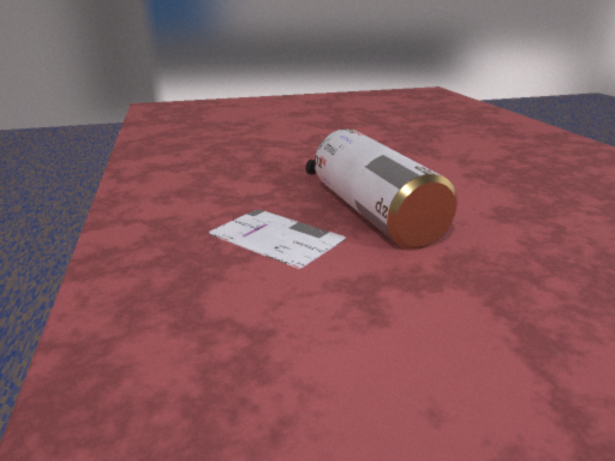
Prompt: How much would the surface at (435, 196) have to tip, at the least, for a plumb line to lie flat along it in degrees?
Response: 0

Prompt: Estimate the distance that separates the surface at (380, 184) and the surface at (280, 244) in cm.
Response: 7.9

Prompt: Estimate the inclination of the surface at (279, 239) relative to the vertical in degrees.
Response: 90

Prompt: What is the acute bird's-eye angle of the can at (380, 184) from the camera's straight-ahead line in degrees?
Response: 21

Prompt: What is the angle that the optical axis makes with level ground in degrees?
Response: 26

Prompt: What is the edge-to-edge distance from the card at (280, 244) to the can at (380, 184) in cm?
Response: 2.1

